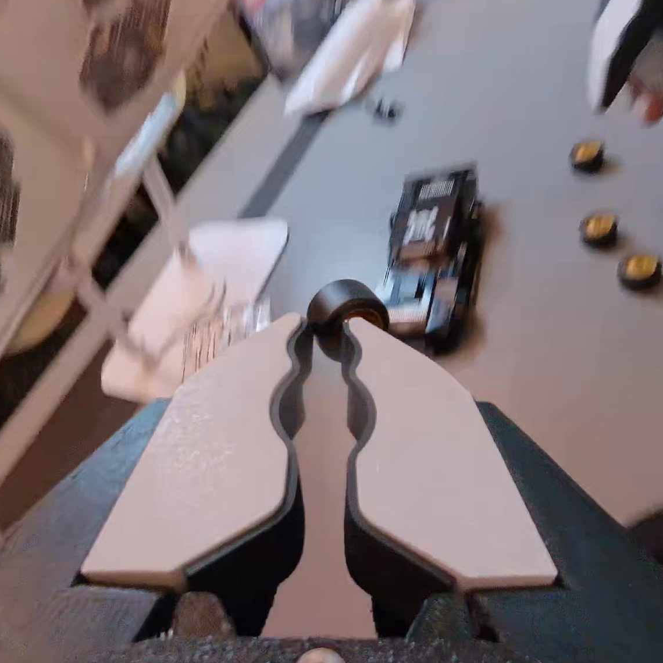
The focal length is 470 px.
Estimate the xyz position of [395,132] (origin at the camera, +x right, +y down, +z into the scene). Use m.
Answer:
(0.069, -0.216, 0.531)

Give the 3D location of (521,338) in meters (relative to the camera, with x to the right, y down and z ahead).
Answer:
(0.130, 0.006, 0.321)

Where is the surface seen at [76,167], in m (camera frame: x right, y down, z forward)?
(-0.181, -0.114, 0.338)

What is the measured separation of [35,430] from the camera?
0.514 metres

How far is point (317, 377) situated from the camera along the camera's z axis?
380mm

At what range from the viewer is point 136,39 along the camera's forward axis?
33.6cm

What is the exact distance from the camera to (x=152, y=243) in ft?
2.097

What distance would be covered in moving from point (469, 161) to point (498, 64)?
0.148m

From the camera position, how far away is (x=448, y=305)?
1.082ft

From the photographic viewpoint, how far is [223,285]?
0.499 m

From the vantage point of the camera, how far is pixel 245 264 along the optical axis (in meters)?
0.509

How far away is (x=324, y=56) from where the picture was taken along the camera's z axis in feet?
2.007

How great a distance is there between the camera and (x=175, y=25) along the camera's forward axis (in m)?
0.344
